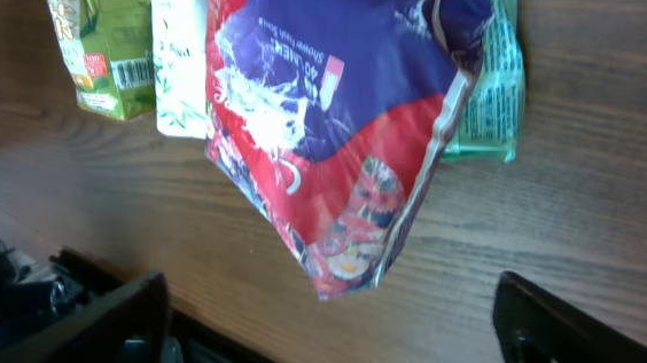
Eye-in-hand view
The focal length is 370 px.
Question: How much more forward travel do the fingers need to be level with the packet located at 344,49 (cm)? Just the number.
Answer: 4.2

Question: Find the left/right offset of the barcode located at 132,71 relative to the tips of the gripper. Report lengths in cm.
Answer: left by 13.8

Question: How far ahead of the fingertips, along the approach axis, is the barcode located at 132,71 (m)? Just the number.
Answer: 0.185

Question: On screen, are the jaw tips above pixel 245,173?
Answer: no

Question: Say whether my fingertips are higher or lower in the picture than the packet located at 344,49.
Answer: lower

